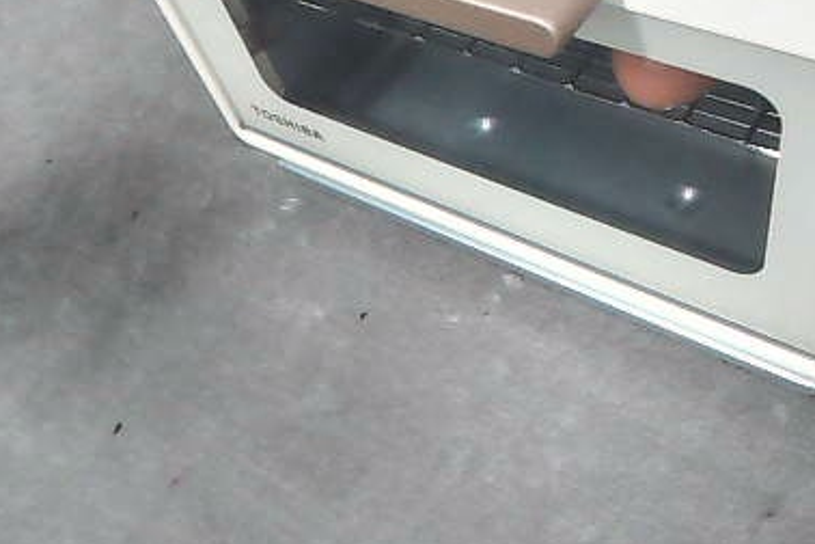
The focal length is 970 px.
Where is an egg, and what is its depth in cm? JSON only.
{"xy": [658, 78], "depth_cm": 28.1}
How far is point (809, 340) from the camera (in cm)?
34.0
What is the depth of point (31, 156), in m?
0.545
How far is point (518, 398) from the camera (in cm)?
40.7
